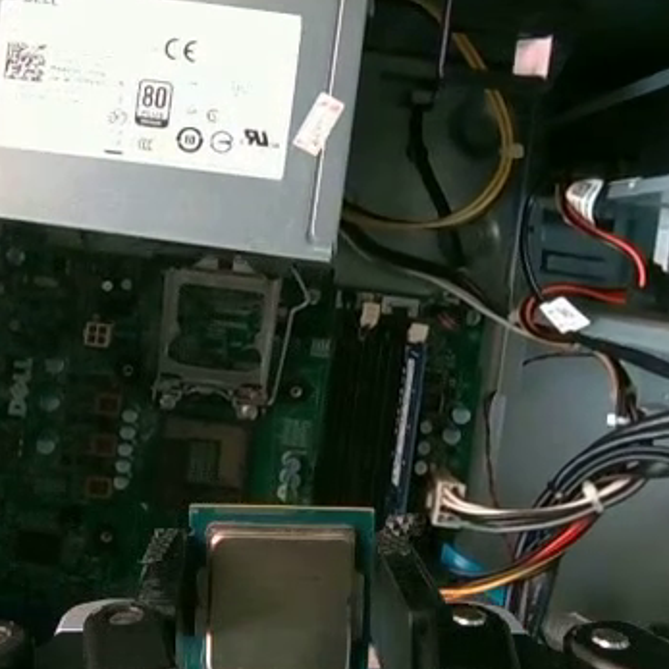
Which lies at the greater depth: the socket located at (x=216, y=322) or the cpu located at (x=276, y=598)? the socket
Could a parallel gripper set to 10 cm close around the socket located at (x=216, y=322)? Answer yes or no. yes
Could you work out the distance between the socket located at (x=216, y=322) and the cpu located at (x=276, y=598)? 19 cm
